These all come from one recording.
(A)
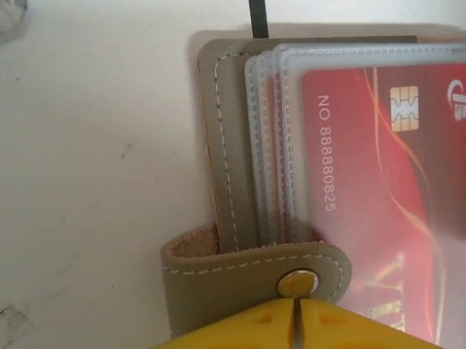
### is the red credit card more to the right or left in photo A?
right

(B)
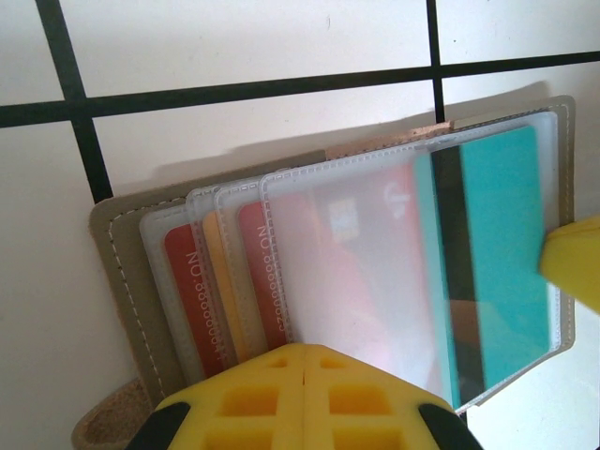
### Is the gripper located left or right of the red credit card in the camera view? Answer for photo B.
right

